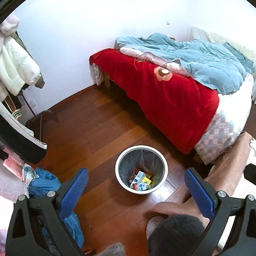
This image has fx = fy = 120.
**Question:** What's the camera depth reading for the wooden floor located at (x=99, y=126)? Answer in cm. No need to be exact.
**Answer:** Depth: 109 cm.

**Question:** How far away does the bin located at (x=142, y=169) sit from the point where this was shot? Answer in cm. No need to be exact.
**Answer:** Depth: 75 cm.

**Question:** What's the depth of the point at (x=145, y=171) in this frame? Answer in cm. No need to be exact.
**Answer:** 75 cm from the camera.

